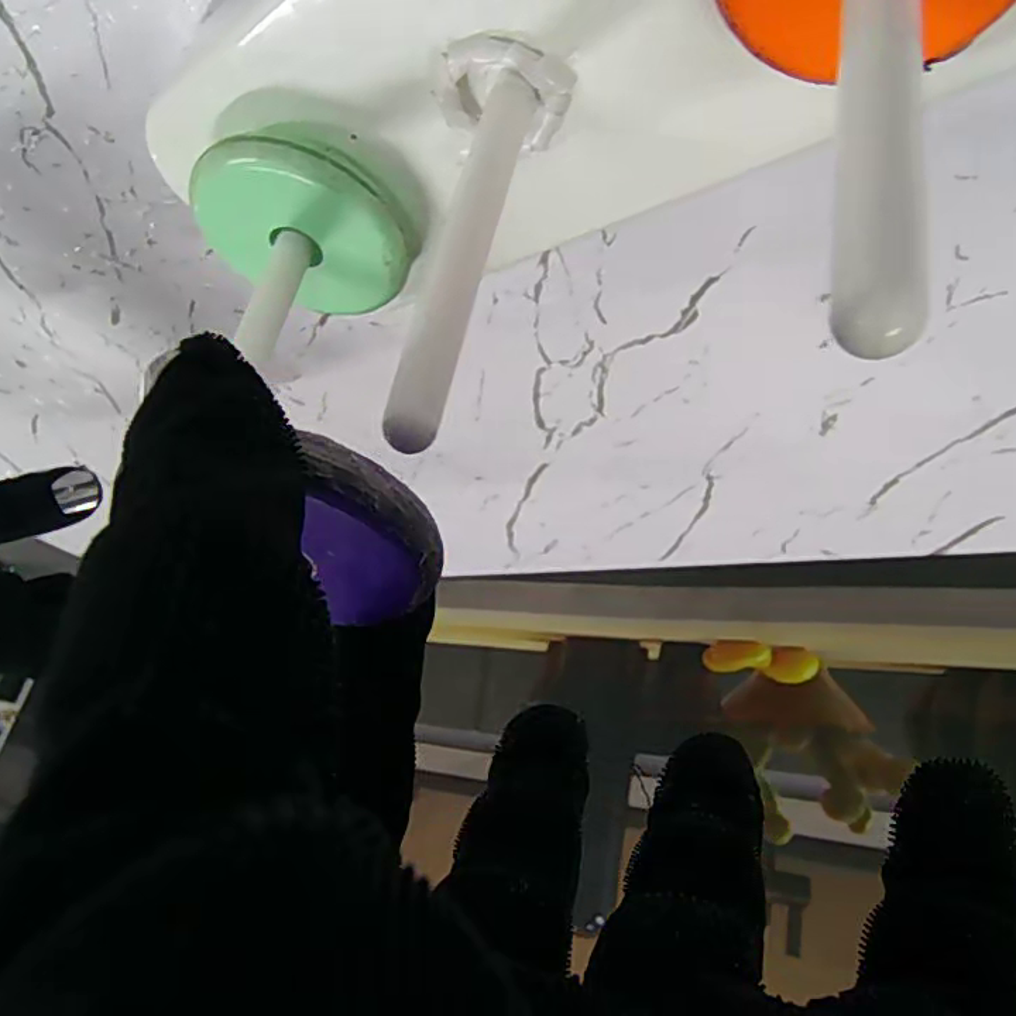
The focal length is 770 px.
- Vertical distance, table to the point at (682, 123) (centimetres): 3.5
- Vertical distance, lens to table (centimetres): 18.2
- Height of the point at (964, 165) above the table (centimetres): 0.0
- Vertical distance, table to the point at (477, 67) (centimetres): 3.6
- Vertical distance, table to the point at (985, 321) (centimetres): 0.0
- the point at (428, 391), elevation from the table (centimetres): 11.2
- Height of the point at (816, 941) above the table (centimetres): 17.5
